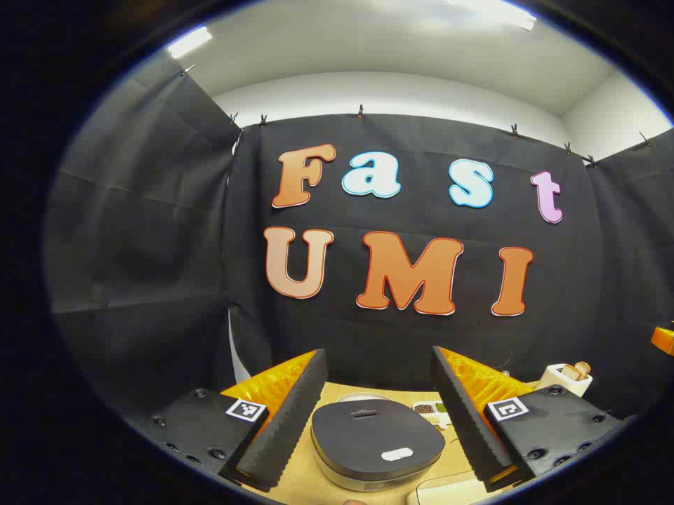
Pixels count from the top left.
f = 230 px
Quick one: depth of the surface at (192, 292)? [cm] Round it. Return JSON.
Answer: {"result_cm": 78}
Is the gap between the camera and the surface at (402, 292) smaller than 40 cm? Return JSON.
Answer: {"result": false}
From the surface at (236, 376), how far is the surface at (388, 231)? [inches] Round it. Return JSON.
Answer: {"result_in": 44}
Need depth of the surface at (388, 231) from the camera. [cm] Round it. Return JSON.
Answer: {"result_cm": 79}
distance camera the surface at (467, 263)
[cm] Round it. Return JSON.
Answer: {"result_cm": 70}
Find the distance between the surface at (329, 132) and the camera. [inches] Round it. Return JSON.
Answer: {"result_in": 36}
